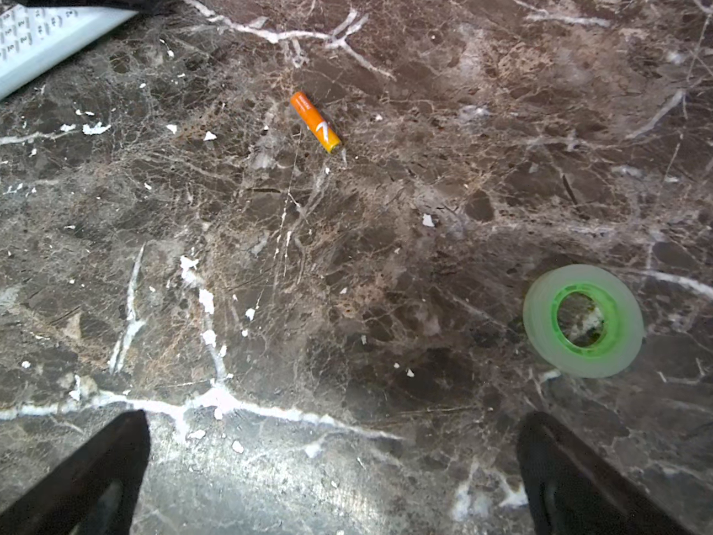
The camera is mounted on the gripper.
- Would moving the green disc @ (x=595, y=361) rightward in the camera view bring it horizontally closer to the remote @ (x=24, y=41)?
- no
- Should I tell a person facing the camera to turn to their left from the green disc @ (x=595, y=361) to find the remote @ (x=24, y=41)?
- no
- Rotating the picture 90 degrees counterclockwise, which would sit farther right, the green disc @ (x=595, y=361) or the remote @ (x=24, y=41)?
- the green disc
